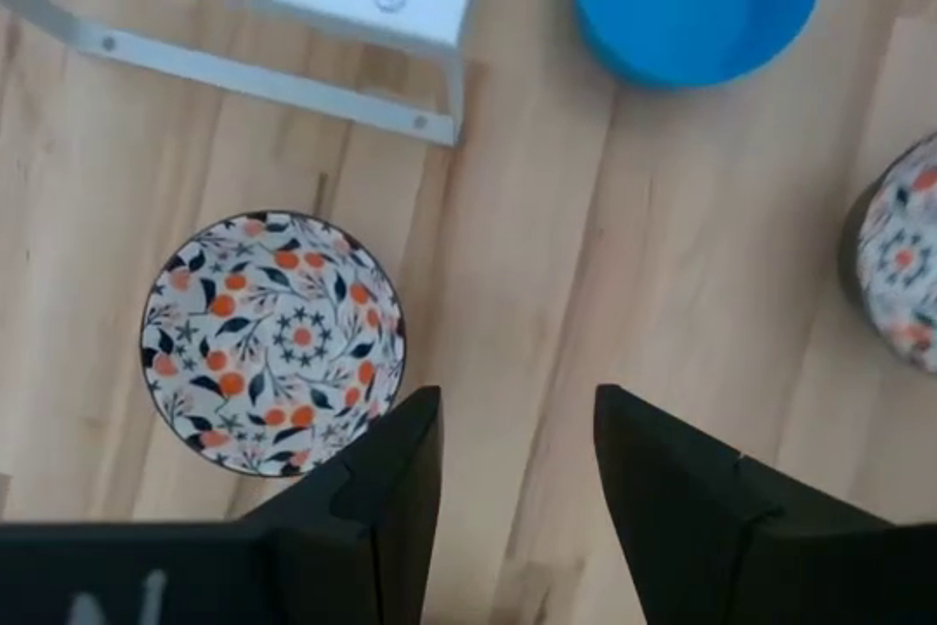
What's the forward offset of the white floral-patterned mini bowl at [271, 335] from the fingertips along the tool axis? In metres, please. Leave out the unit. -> 0.181
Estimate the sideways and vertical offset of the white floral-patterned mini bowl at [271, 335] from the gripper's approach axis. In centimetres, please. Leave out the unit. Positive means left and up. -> (+11.7, -5.6)
